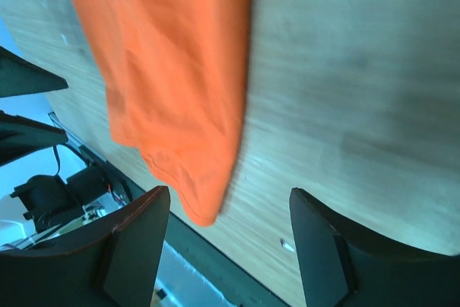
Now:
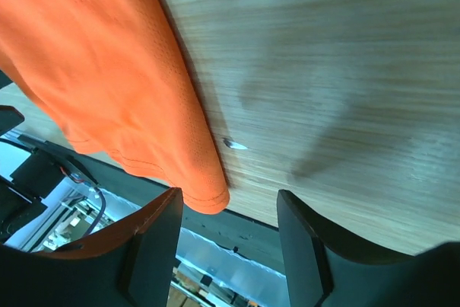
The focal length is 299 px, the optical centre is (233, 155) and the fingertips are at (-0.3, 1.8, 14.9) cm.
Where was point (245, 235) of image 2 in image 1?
[256, 298]
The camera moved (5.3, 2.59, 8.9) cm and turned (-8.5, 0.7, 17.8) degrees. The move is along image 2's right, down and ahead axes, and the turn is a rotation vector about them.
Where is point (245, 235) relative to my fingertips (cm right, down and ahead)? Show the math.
Same point in image 1: (256, 298)
Lens distortion: small
With the camera's turn undone = (256, 298) rotated by (8.5, -0.7, -17.8) degrees = (285, 235)
Parallax in x = 285 - 245 = 40 px
Pixels from centre = 285 - 233 = 52 px
Depth = (focal length * move right - pixels from centre * move ahead) / parallax = (299 * 5.3 - 52 * 8.9) / 40 = (1584.7 - 462.8) / 40 = 1121.9 / 40 = 28.0 cm
Right of the camera = (x - centre x) * depth / focal length = (245 - 233) * 28.0 / 299 = 1.1 cm
Down from the camera = (y - centre y) * depth / focal length = (235 - 155) * 28.0 / 299 = 7.5 cm
From the fingertips = (right, down, depth) - fingertips = (1.1, 7.5, 28.0) - (-0.3, 1.8, 14.9) = (1.4, 5.7, 13.1) cm
Between the fingers? no
